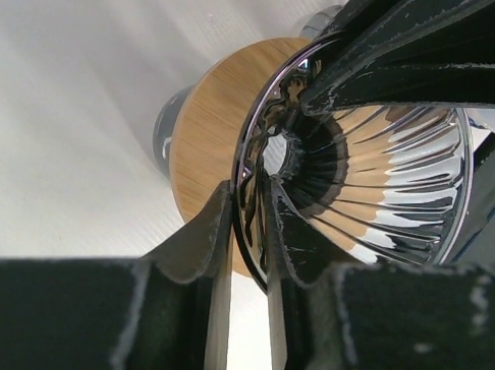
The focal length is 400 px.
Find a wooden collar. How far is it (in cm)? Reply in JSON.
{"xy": [216, 112], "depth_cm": 18.1}
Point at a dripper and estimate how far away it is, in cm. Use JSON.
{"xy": [384, 180], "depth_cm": 18.9}
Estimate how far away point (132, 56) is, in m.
0.295
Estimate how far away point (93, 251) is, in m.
0.289
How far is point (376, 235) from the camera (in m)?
0.184
